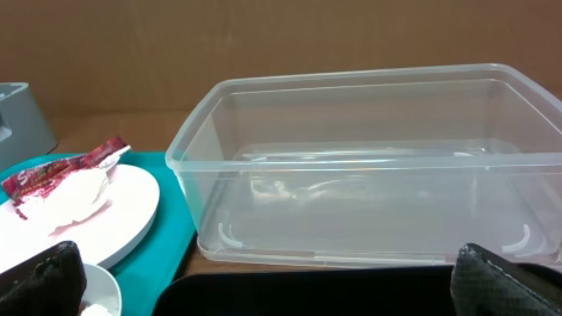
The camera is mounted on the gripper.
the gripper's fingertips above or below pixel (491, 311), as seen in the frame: Above.
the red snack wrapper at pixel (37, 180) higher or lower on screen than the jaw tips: Higher.
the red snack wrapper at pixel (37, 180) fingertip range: 0.419 m.
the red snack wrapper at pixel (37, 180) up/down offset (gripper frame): 0.166 m down.
